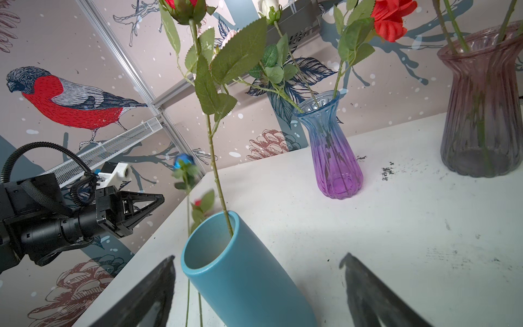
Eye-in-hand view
Project the centers of the red rose located at [389, 11] and the blue vase located at [233, 270] onto the image's horizontal axis. Which end of the resulting interval, right or left, comes from the blue vase located at [233, 270]?
left

From the camera's viewpoint, on which side of the blue vase located at [233, 270] is the red rose located at [389, 11] not located: left or right?
left

Would it be wrong to say the gripper is to the right of the purple vase located at [336, 167] in the wrist camera image?
yes

In a depth map from this camera where larger values mean farther, would the purple vase located at [336, 167] have a larger value than the blue vase located at [233, 270]?
yes

Pulling a blind down over this picture from the top, which disappears first: the blue vase located at [233, 270] or the purple vase located at [336, 167]?
the purple vase

If the purple vase located at [336, 167] and the blue vase located at [233, 270] were slid sideways until both sat on one line of sight from the camera, which would block the view of the other, the blue vase located at [233, 270] or the purple vase located at [336, 167]?
the blue vase

